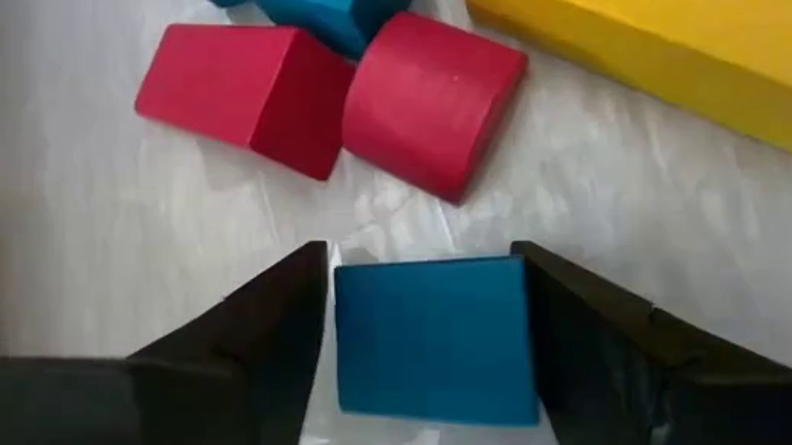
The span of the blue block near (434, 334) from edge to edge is 3 cm.
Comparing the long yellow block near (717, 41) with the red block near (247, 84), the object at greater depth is the red block.
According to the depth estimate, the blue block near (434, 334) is 9 cm from the camera.
